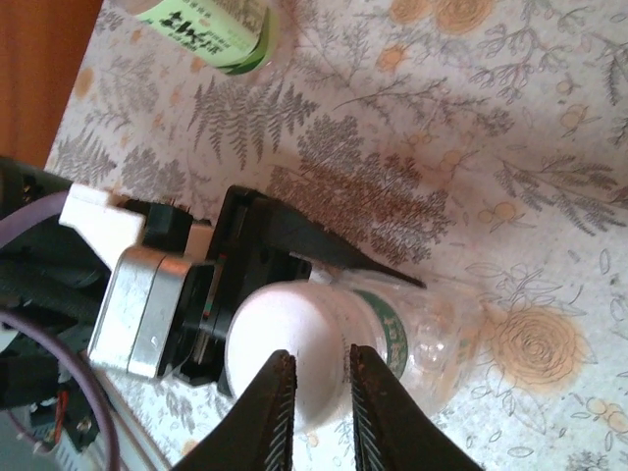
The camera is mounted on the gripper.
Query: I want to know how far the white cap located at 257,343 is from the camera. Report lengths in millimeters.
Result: 103 millimeters, roughly.
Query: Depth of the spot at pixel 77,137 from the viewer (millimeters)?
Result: 517 millimeters or so.
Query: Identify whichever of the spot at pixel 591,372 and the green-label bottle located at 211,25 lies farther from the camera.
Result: The green-label bottle located at 211,25.
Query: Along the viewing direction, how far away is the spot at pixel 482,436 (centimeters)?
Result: It's about 21.6 centimeters away.
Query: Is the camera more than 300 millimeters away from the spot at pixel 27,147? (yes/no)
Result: yes
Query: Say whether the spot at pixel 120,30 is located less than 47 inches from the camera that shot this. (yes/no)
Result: yes
